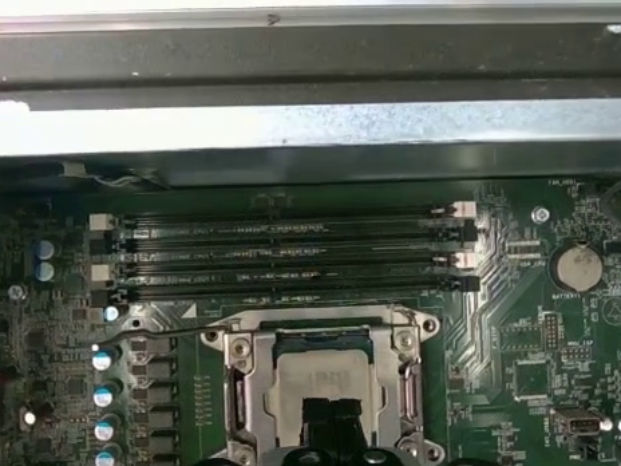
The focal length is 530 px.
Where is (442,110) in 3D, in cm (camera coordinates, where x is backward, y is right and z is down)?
(-8.2, 2.0, -1.9)

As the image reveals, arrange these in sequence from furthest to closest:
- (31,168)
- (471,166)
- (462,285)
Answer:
(462,285) > (471,166) > (31,168)

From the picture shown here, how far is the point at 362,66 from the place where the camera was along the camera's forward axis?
0.262ft

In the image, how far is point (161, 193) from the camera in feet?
0.741

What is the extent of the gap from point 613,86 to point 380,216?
0.148m

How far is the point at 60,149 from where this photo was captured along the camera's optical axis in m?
0.079

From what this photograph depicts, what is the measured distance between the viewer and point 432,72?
81 mm

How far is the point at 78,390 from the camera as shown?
0.732 feet

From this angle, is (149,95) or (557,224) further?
(557,224)

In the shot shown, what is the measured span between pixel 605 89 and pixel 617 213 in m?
0.179

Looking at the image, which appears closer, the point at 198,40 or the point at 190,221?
the point at 198,40

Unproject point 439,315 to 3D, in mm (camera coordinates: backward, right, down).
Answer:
(-234, 56, 36)

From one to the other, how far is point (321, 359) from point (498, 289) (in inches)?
3.29

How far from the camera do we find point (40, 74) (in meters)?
0.077

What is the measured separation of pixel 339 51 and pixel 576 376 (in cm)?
21.5

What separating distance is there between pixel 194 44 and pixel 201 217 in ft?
0.501

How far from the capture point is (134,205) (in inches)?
8.85

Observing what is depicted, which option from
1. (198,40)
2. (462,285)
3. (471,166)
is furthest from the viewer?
(462,285)

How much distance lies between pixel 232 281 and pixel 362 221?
61 mm

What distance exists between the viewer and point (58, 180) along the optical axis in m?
0.192

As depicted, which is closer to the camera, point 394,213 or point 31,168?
point 31,168

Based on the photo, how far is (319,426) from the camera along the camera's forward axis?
0.137 metres

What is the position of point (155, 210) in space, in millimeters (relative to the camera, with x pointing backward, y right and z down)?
(-225, -66, -10)
